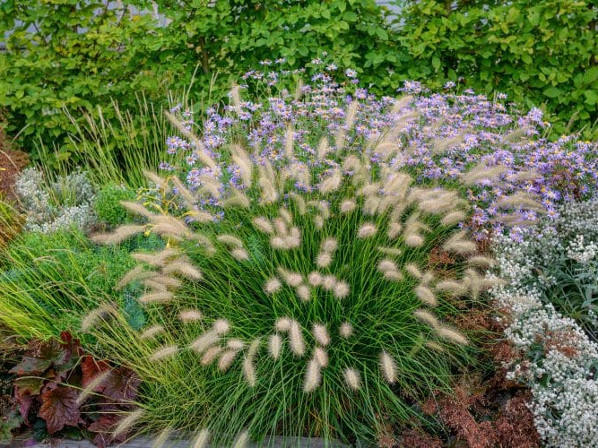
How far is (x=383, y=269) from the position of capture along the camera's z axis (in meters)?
3.10

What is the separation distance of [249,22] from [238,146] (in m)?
2.22

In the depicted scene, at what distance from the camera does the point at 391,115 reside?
409 cm

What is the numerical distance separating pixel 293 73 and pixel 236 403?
2.63 m

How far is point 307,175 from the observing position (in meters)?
3.44

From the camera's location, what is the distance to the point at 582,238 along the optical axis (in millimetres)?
3296

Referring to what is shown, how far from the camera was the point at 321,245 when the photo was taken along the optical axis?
326cm

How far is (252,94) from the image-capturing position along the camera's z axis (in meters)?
5.39

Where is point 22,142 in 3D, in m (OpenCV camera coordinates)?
(-2.36, -0.70, 5.69)

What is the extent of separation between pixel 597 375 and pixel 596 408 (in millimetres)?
304

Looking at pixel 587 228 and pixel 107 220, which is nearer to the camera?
pixel 587 228

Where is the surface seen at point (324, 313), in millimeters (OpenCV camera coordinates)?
(123, 437, 3251)

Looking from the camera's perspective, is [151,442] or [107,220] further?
[107,220]

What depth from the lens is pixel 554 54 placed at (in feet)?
16.8

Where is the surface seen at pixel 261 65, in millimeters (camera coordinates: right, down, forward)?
(-306, -1285, 5389)

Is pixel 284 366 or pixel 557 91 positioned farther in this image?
pixel 557 91

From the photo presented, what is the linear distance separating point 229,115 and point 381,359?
2.11 m

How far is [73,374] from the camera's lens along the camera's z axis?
319cm

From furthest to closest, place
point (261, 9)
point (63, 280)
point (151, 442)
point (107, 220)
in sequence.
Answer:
point (261, 9) → point (107, 220) → point (63, 280) → point (151, 442)

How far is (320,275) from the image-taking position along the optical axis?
3130 mm

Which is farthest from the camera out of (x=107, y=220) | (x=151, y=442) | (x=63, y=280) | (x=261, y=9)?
(x=261, y=9)

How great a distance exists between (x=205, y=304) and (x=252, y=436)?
2.68 ft

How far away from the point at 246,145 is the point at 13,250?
1.57 meters
